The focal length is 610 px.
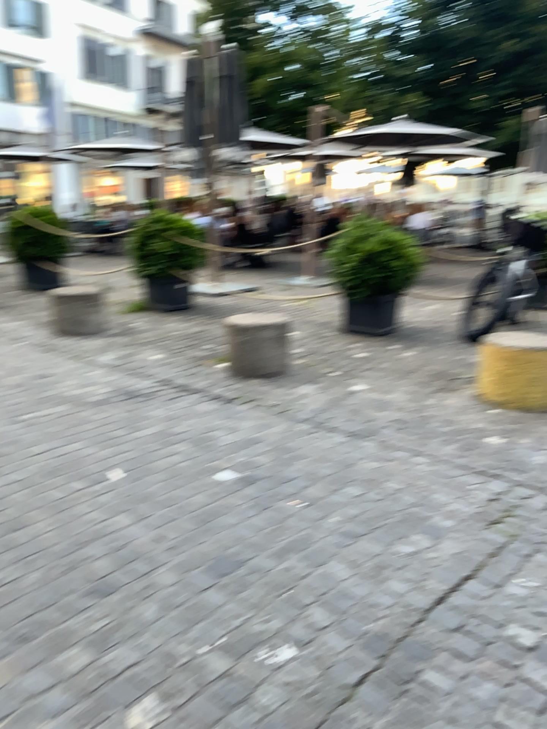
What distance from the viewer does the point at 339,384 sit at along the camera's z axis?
14.1ft

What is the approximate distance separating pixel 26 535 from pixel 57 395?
177 centimetres

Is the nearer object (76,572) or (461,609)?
(461,609)

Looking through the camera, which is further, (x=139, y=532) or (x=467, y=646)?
(x=139, y=532)

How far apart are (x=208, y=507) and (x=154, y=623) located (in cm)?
74

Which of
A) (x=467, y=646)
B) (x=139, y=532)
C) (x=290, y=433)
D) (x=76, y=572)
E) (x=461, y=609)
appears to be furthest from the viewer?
(x=290, y=433)

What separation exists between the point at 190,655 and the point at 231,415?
2.14m

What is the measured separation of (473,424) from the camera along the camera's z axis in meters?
3.57

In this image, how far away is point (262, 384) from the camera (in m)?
4.40

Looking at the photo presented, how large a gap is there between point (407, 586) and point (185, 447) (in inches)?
61.2

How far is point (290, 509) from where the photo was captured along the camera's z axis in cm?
258

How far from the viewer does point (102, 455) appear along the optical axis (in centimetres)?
311

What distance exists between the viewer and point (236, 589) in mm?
2025

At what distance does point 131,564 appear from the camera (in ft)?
7.09

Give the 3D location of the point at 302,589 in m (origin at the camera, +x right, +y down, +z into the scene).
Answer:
(0.10, 0.78, 2.04)

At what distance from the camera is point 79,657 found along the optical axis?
67.7 inches

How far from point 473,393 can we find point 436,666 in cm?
263

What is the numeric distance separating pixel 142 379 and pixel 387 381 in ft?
5.93

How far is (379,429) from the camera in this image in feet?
11.8

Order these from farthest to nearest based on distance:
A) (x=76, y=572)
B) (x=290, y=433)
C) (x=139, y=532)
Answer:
(x=290, y=433), (x=139, y=532), (x=76, y=572)

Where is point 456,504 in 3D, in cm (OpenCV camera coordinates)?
(78, 63, 260)

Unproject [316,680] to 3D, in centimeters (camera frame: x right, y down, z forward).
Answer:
(12, 87, 164)
